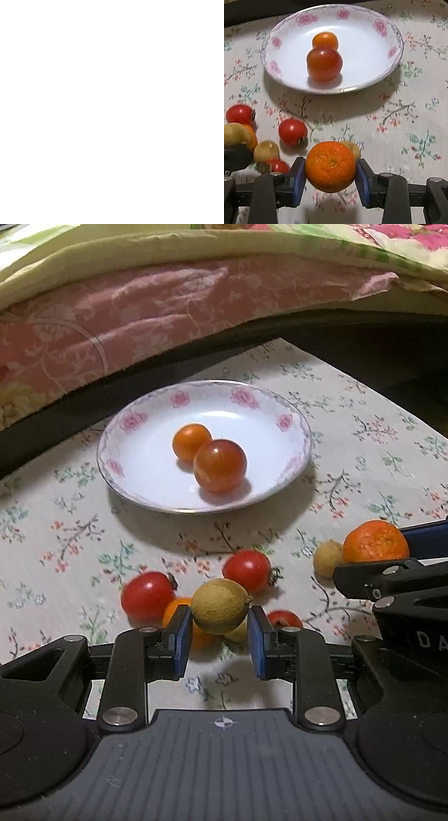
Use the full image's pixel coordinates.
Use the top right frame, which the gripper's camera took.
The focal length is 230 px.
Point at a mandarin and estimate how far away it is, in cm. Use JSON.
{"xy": [330, 166], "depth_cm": 12.8}
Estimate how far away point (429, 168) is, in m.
0.205
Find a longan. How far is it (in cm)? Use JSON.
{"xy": [231, 135], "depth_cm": 16.8}
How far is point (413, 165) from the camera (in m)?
0.209
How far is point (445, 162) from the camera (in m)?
0.207
